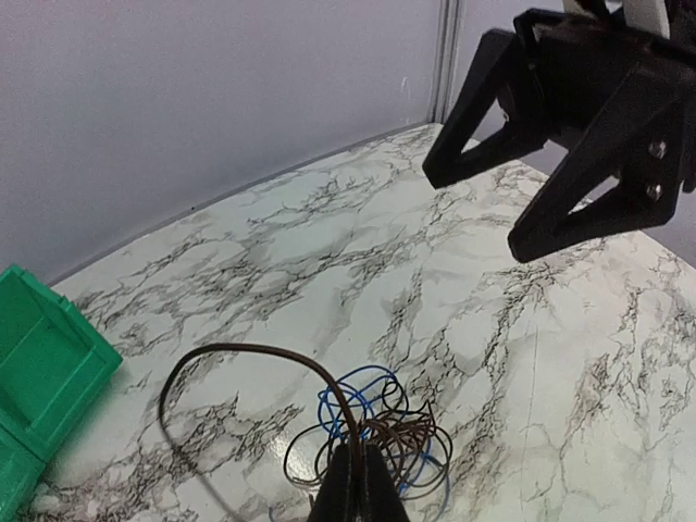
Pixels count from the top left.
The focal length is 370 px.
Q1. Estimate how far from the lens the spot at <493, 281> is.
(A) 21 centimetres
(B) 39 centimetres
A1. (B) 39 centimetres

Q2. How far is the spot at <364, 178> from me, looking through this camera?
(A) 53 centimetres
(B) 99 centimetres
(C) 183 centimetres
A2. (A) 53 centimetres

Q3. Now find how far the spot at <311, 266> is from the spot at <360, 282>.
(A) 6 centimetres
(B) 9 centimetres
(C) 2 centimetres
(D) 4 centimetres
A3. (A) 6 centimetres

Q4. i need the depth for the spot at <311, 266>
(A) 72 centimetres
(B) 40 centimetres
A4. (B) 40 centimetres

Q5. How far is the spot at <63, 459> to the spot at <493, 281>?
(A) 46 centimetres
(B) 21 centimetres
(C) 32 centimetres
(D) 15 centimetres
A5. (A) 46 centimetres

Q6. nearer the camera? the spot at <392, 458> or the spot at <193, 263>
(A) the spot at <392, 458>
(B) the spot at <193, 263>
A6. (A) the spot at <392, 458>

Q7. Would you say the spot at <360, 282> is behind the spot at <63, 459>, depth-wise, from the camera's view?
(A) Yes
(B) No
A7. (A) Yes

